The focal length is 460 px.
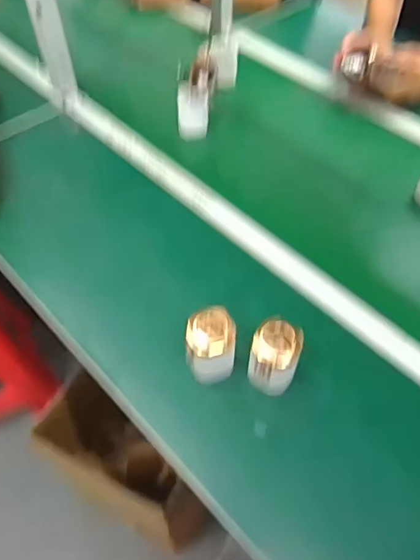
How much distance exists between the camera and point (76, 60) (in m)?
1.582

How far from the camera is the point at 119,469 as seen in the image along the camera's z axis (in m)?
0.943

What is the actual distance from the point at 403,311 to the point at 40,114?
782 millimetres

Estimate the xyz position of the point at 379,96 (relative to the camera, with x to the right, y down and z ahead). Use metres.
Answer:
(0.339, -0.363, 0.933)

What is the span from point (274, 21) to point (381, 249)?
0.728m

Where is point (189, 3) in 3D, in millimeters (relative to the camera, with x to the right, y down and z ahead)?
(-48, -668, 1161)

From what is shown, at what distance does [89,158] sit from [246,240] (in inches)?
14.07

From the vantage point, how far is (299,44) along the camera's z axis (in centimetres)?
127.0

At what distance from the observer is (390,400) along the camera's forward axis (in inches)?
22.48

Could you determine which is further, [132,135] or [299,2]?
[299,2]

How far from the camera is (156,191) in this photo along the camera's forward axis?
806 millimetres

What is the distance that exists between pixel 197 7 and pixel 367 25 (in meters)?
0.415

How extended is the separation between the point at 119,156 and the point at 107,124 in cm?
8.1

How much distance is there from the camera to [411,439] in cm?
55.5

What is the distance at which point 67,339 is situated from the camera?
2.013ft

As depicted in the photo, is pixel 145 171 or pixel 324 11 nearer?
pixel 145 171

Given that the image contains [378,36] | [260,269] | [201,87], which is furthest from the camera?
[378,36]

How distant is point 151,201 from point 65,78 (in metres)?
0.326

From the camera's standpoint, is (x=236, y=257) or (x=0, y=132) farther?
(x=0, y=132)

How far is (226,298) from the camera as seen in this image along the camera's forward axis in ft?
2.233

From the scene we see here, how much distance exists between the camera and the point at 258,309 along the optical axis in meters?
0.656

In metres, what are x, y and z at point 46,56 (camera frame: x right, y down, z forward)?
(-0.303, -0.411, 0.882)

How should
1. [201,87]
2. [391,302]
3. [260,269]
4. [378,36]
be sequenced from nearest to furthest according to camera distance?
[260,269]
[391,302]
[201,87]
[378,36]
